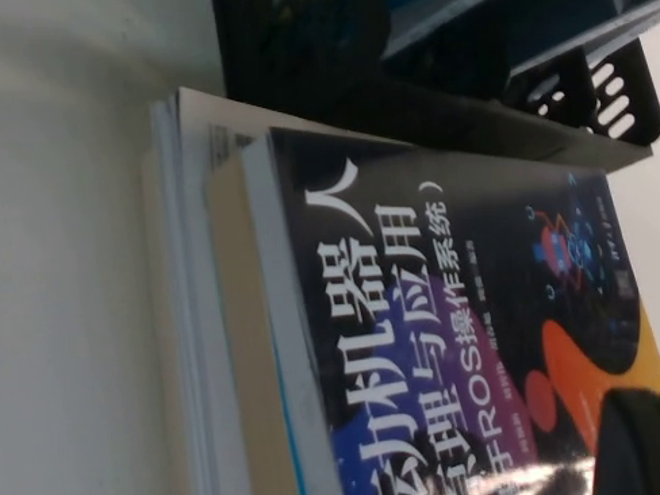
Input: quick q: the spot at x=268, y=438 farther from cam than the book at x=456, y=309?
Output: No
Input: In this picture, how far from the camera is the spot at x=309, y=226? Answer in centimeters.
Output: Estimated at 29.2 cm.
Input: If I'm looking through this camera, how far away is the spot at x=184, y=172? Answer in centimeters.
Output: I'd estimate 31.2 cm.
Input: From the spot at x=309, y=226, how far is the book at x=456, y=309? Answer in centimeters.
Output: That's roughly 7.9 cm.
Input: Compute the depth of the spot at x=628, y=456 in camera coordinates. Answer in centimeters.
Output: 9.5 cm from the camera.
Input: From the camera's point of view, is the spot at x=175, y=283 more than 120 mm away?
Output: Yes
